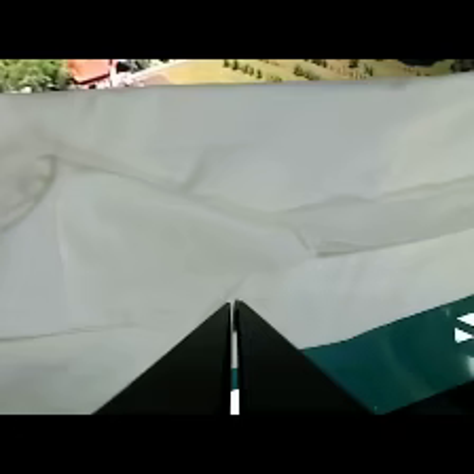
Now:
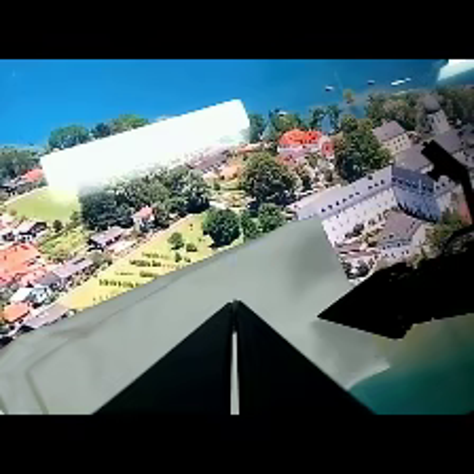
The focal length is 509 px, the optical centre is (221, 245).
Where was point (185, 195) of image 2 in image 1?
out of view
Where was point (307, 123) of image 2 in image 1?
out of view
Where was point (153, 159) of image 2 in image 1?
out of view
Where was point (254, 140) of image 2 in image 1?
out of view
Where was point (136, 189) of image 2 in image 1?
out of view
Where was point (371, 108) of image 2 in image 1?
out of view
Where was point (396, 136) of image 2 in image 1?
out of view
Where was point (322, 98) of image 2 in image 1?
out of view
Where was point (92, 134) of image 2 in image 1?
out of view
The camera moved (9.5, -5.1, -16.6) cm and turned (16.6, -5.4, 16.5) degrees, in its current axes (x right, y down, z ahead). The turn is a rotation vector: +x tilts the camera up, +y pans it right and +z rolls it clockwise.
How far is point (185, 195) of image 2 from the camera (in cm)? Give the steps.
In image 1: out of view, so can't triangulate
Depth by eye ≈ 49.5 cm
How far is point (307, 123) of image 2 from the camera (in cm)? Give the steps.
In image 1: out of view, so can't triangulate
Depth by eye ≈ 54.8 cm
